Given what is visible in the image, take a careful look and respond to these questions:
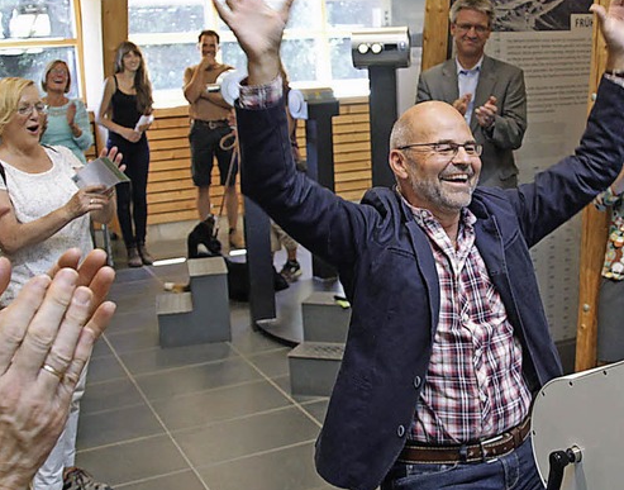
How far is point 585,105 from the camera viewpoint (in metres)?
4.16

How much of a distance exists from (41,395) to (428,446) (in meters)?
1.15

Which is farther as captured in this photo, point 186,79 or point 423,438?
point 186,79

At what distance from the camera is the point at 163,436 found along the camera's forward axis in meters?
4.01

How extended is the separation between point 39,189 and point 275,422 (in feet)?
5.44

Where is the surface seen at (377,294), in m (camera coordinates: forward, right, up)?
(2.04, 0.15, -0.11)

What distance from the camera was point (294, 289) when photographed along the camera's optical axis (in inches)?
252

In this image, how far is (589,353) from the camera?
347cm

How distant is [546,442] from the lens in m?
1.56

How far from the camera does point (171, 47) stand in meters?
9.24

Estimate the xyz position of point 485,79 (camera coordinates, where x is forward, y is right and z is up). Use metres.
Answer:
(3.97, 0.78, 0.74)

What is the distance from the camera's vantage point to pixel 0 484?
42.0 inches

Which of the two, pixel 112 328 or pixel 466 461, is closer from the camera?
pixel 466 461

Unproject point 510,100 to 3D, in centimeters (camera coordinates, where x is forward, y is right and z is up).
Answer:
(392, 88, 64)

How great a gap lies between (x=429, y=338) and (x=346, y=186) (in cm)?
821

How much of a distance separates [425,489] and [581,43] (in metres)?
2.71

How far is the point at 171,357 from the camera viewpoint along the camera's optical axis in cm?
512

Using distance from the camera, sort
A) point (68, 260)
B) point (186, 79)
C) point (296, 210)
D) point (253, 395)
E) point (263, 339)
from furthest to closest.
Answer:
point (186, 79) → point (263, 339) → point (253, 395) → point (296, 210) → point (68, 260)

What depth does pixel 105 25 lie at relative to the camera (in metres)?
7.73

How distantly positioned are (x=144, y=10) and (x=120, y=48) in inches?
85.6

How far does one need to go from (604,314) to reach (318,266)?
3.41 m

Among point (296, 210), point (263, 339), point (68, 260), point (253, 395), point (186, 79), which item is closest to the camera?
point (68, 260)
